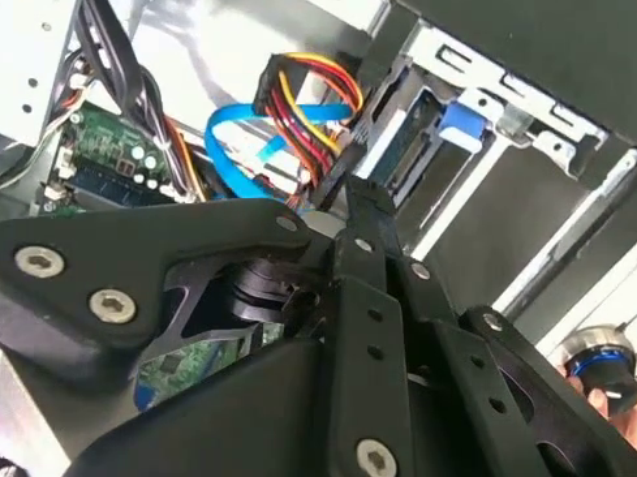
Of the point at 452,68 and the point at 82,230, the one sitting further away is the point at 452,68.
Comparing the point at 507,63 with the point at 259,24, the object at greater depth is the point at 259,24.
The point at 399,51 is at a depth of 6.5 in.
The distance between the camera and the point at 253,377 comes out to 3.0 in.
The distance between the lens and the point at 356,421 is 2.6 in.
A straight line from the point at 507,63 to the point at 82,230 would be 5.4 in long.
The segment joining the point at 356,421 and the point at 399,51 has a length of 5.1 in.
